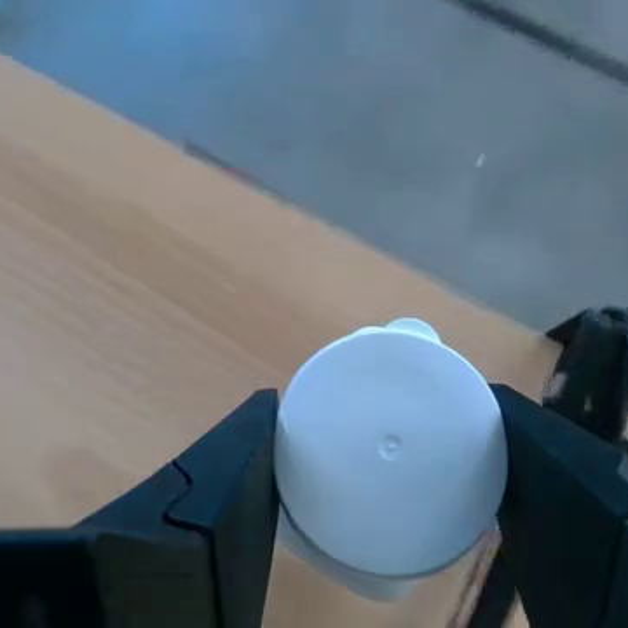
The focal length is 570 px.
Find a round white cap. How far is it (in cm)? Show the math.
Position in the image: (391, 433)
Opposite edges: (303, 366), (477, 540)
Span in pixels = sqrt((477 - 303)^2 + (540 - 366)^2) = 246 px
Actual span: about 3.9 cm
Distance = focal length * actual span / span in pixels = 570 * 3.9 / 246 = 9.0 cm
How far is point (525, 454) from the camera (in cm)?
8.2
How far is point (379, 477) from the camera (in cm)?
8.9
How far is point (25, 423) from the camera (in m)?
0.189
